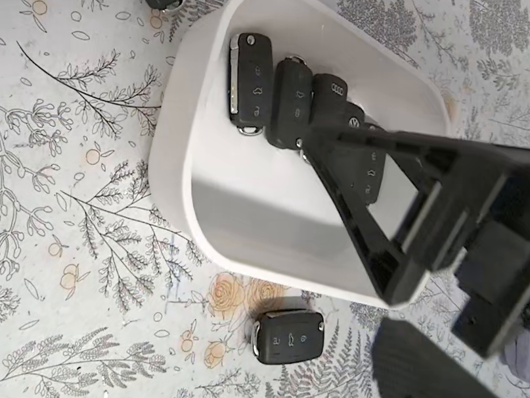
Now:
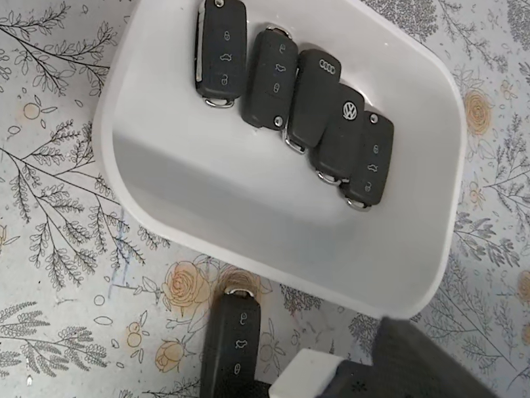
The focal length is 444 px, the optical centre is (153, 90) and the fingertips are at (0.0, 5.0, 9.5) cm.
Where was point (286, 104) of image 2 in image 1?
[305, 126]
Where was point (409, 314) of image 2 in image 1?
[411, 302]
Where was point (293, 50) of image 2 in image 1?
[309, 76]
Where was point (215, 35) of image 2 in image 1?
[247, 71]
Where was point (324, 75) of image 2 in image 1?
[335, 97]
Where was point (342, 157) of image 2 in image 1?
[347, 167]
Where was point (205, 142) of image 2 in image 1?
[239, 167]
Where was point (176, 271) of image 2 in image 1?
[217, 281]
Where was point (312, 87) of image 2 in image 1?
[325, 108]
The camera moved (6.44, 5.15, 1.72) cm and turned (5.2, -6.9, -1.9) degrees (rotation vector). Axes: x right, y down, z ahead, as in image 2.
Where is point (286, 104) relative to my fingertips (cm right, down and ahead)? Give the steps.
Match in image 1: (305, 126)
Lens distortion: small
Corrected for the turn = (305, 126) rotated by (-5.2, 6.9, 1.9) degrees = (368, 176)
Parallax in x = 368 - 286 = 82 px
Pixels from centre = 368 - 153 = 215 px
Depth = (focal length * move right - pixels from centre * move ahead) / parallax = (444 * 6.44 - 215 * 1.72) / 82 = (2859.36 - 369.8) / 82 = 2489.56 / 82 = 30.4 cm
Right of the camera = (x - centre x) * depth / focal length = (286 - 153) * 30.4 / 444 = 9.1 cm
Down from the camera = (y - centre y) * depth / focal length = (104 - 90) * 30.4 / 444 = 1.0 cm
Offset = (right, down, depth) - fingertips = (9.1, 1.0, 30.4) - (0.0, 5.0, 9.5) = (9.1, -4.0, 20.9) cm
Is that point where the fingertips would close? no
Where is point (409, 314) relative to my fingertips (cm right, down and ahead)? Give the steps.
Match in image 1: (411, 302)
Lens distortion: small
Corrected for the turn = (411, 302) rotated by (-5.2, 6.9, 1.9) degrees = (496, 386)
Parallax in x = 496 - 409 = 87 px
Pixels from centre = 496 - 153 = 343 px
Depth = (focal length * move right - pixels from centre * move ahead) / parallax = (444 * 6.44 - 343 * 1.72) / 87 = (2859.36 - 589.96) / 87 = 2269.4 / 87 = 26.1 cm
Right of the camera ~ 15.1 cm
Down from the camera ~ 12.3 cm
Offset = (right, down, depth) - fingertips = (15.1, 12.3, 26.1) - (0.0, 5.0, 9.5) = (15.1, 7.3, 16.6) cm
Is that point where the fingertips would close? no
